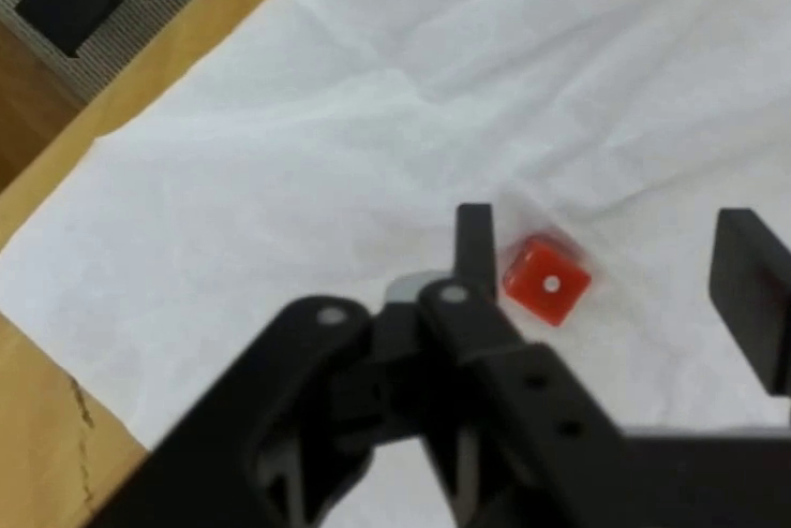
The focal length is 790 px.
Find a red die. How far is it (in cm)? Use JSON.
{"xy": [547, 282], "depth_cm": 18.7}
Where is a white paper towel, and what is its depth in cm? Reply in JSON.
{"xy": [599, 41], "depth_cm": 18.6}
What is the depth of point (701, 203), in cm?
19.1
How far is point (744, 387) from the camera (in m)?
0.195
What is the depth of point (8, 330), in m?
0.190
